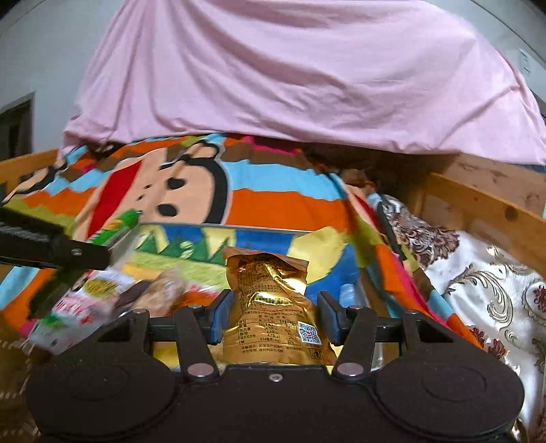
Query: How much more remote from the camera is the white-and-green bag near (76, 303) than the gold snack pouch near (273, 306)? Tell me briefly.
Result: by 10.5 centimetres
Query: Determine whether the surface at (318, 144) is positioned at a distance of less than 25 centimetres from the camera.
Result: No
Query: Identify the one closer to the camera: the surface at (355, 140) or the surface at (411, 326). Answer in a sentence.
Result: The surface at (411, 326) is closer.
